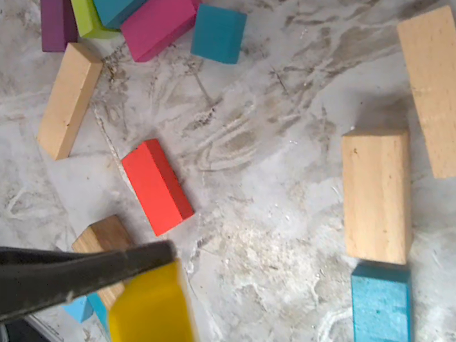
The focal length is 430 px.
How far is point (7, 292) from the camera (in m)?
0.106
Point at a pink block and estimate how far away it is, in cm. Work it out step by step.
Position in the image: (163, 19)
Endpoints: (146, 2), (178, 36)
Size in pixels = sqrt((178 - 146)^2 + (36 - 2)^2) = 47 px
True size: about 3.2 cm
Depth = focal length * true size / size in pixels = 430 * 3.2 / 47 = 29.3 cm
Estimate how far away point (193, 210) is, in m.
0.308
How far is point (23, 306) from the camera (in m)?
0.106
